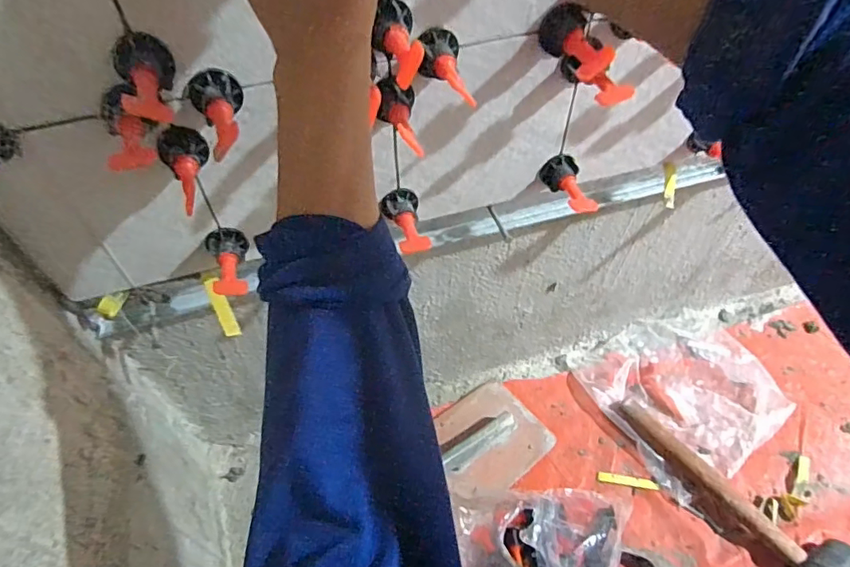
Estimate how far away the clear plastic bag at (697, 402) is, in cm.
78.9
